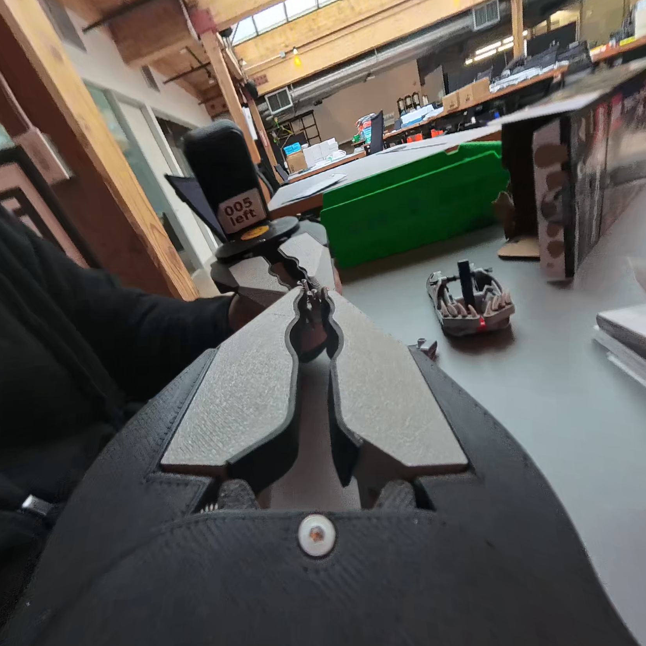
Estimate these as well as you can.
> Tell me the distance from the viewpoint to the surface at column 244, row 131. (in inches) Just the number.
187.0
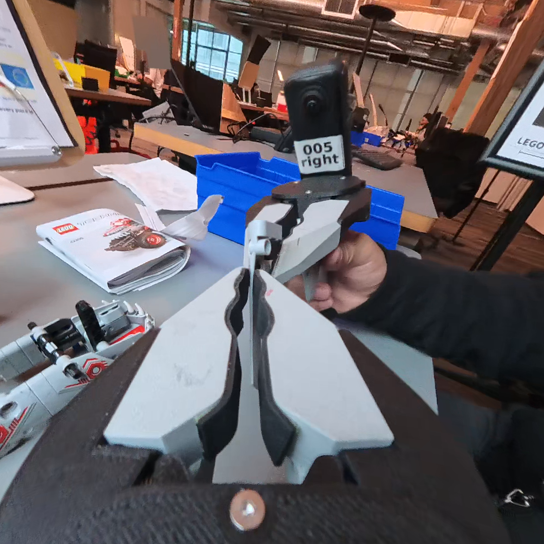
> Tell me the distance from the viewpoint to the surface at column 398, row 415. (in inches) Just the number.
2.7
